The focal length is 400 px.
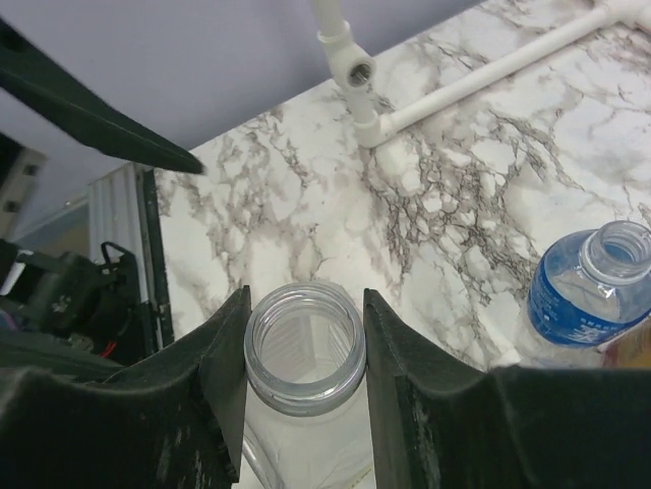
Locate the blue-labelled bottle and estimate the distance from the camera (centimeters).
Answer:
(589,296), 22.3 centimeters

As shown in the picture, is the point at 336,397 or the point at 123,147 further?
the point at 123,147

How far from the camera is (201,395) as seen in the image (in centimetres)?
8.4

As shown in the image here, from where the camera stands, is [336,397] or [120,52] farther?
[120,52]

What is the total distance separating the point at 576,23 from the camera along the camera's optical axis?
0.506m

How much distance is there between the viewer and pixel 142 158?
0.600 ft

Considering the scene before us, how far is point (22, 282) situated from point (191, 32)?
383 mm

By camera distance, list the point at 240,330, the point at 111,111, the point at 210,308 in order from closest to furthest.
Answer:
the point at 240,330
the point at 111,111
the point at 210,308

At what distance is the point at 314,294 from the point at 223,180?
0.503 m

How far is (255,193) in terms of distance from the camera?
1.874ft

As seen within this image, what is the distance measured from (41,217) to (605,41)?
0.917 meters

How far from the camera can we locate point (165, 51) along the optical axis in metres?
0.553

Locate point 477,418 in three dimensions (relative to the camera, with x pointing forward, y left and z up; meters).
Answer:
(0.046, -0.017, -0.020)

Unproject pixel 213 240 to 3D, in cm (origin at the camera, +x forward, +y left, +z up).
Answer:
(55.5, 16.1, 0.9)

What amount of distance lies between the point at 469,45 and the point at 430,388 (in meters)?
0.636

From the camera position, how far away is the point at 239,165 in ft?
1.988

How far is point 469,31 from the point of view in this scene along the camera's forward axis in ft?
1.939

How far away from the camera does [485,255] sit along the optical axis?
430mm
